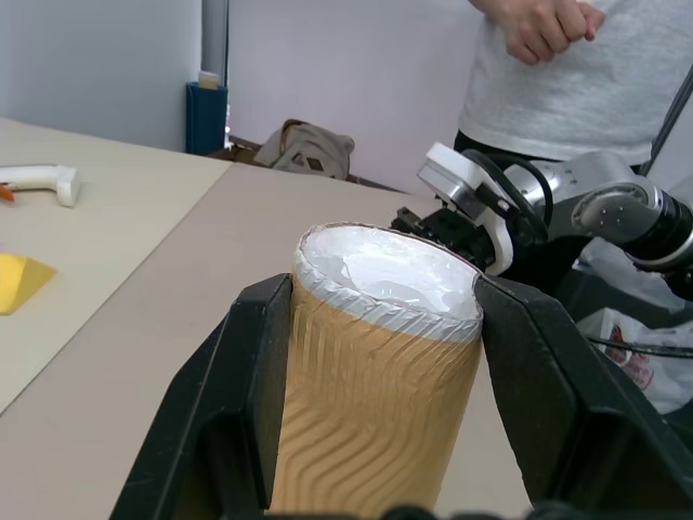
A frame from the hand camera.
**Question:** I need to know which is nearer the camera, the person near column 573, row 66 or the cup near column 378, row 379. Reply in plain English.
**Answer:** In the depth comparison of the person near column 573, row 66 and the cup near column 378, row 379, the closer one is the cup.

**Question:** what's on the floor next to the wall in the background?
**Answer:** a greyish-beige bag is sitting next to the wall, behind the table.

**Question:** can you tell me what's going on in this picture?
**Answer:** a black gripper is holding a tan, wavy-ridged paper cup over a pale table, with a robot arm and a person in a light grey shirt behind it.

**Question:** How far away does the surface at column 519, row 52 sit from the point where this was shot? Reply in plain English.
**Answer:** From where the picture was taken, the surface at column 519, row 52 is about 21.7 inches away.

**Question:** Guess how far the surface at column 536, row 122 is from the lens. Reply in plain English.
**Answer:** The distance from the camera to the surface at column 536, row 122 is 28.1 inches.

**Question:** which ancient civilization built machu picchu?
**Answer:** the inca built machu picchu in the 15th century.

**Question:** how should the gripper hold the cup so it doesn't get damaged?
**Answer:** squeeze it gently from the sides and keep it upright, since a paper cup can crush easily.

**Question:** Is the surface at column 515, row 117 further away from the camera than the surface at column 247, row 332?
**Answer:** Yes.

